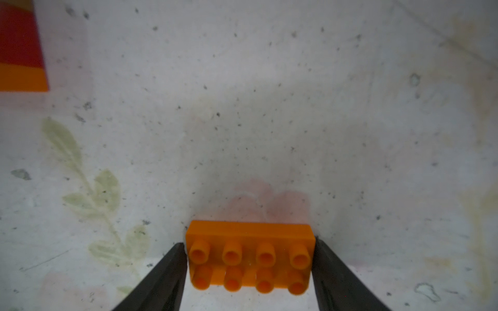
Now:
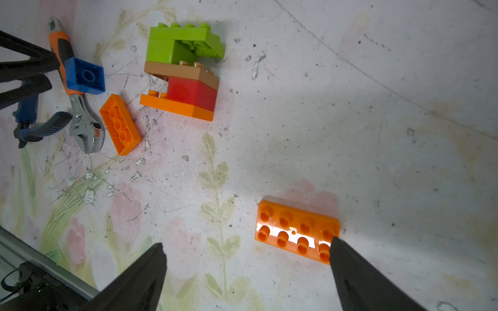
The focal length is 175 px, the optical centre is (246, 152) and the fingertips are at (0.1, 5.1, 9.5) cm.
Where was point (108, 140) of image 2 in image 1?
out of view
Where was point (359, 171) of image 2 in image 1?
[338, 153]
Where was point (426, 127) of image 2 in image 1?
[437, 70]
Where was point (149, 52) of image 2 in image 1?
out of view
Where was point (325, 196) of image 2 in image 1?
[289, 197]
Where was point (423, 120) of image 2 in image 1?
[435, 57]
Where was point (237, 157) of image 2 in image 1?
[130, 158]
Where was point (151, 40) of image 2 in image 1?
out of view
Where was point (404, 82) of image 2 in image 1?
out of view
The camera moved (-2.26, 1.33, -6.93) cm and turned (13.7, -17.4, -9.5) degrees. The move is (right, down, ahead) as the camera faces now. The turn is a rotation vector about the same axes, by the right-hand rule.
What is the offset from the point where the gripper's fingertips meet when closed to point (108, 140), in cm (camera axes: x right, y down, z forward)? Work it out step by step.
Same point in image 1: out of view, so can't triangulate
Estimated depth: about 23.6 cm
Right of the camera: about -18.8 cm
Down from the camera: about -1.5 cm
Offset = (right, down, depth) - fingertips = (-18.8, -1.5, 23.6) - (0.1, 5.1, 9.5) = (-18.9, -6.6, 14.1) cm
Would the fingertips close on that exact spot? no
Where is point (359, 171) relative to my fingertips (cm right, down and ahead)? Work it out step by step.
Same point in image 1: (338, 153)
Lens distortion: small
Corrected for the turn = (338, 153) rotated by (-13.7, 17.4, 9.5) degrees = (423, 228)
Parallax in x = 423 - 359 = 64 px
Pixels from centre = 423 - 246 = 177 px
Depth = (focal length * move right - pixels from centre * move ahead) / parallax = (175 * (-2.26) - 177 * (-6.93)) / 64 = (-395.5 - (-1226.61)) / 64 = 831.11 / 64 = 13.0 cm
Right of the camera = (x - centre x) * depth / focal length = (359 - 246) * 13.0 / 175 = 8.4 cm
Down from the camera = (y - centre y) * depth / focal length = (171 - 152) * 13.0 / 175 = 1.4 cm
Offset = (right, down, depth) - fingertips = (8.4, 1.4, 13.0) - (0.1, 5.1, 9.5) = (8.3, -3.7, 3.5) cm
Would the fingertips close on that exact spot? no
